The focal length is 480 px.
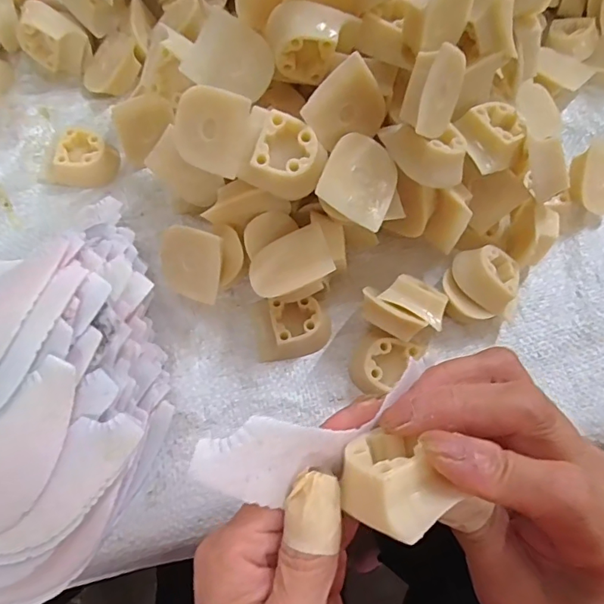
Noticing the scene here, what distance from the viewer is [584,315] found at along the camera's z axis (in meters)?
0.30

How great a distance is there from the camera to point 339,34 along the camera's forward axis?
24.6 cm

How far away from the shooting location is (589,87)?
1.230 feet

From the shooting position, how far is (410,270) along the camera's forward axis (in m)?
0.31

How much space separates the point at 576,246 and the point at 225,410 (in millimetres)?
253

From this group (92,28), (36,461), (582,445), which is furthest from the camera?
(92,28)

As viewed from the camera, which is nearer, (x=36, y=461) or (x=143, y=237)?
(x=36, y=461)

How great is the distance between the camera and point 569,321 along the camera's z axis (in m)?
0.30

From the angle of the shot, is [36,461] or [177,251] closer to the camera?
[36,461]

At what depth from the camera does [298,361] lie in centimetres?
28.5

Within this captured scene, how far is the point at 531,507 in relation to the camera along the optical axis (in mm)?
136

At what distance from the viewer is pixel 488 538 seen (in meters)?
0.16

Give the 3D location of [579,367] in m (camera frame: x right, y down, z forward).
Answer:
(0.169, 0.040, 0.290)

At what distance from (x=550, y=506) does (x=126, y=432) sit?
15.9cm

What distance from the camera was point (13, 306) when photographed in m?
0.20

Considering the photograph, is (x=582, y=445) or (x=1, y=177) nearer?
(x=582, y=445)

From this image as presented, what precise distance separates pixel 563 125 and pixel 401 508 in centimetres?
33.5

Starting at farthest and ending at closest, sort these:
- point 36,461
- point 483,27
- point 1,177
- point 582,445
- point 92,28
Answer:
point 92,28 > point 1,177 > point 483,27 > point 36,461 > point 582,445

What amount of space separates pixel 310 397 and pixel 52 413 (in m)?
0.13

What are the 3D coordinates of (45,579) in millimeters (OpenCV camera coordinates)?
(-114, 123, 211)

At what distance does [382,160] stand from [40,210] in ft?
0.74

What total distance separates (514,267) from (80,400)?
244 mm

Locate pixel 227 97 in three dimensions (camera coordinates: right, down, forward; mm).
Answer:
(-36, -99, 231)
